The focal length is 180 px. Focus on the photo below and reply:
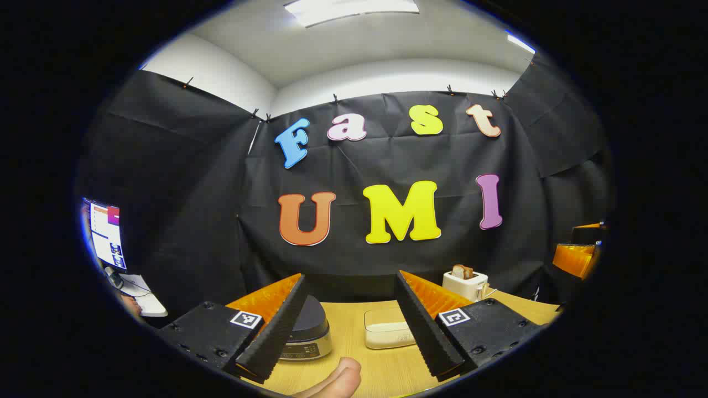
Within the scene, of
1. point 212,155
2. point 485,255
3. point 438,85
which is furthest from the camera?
point 438,85

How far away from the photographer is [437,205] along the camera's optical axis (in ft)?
2.150

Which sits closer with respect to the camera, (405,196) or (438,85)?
(405,196)

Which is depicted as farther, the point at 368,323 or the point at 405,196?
the point at 405,196

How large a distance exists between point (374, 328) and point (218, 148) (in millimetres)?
1196

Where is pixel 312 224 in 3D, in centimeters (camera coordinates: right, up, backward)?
(-18.3, -12.1, -76.2)

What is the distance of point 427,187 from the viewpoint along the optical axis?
67.7cm

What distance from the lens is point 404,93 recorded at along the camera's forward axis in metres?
0.848

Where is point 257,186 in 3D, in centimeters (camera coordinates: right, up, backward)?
(-53.0, 9.1, -86.3)

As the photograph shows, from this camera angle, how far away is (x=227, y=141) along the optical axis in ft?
2.586

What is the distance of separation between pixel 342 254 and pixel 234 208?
0.652 metres

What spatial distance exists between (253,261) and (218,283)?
26.5 centimetres

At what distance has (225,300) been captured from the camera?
590 millimetres

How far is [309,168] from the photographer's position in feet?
2.805

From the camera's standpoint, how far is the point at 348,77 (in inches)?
53.76

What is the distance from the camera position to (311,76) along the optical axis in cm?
153.9

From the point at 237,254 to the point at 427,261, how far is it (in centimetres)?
93.6

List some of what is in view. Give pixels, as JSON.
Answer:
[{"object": "wooden table", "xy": [382, 371]}]
